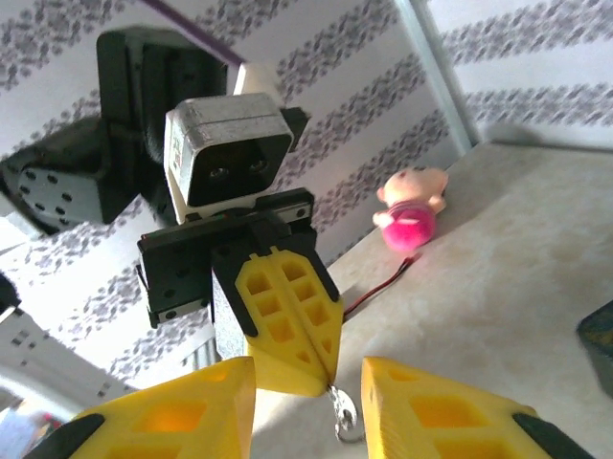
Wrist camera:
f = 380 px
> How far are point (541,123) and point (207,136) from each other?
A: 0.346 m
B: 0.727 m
B
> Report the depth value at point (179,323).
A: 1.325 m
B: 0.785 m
B
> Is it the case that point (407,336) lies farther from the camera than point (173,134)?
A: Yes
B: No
A
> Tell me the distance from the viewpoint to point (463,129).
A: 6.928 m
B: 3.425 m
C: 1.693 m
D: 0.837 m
D
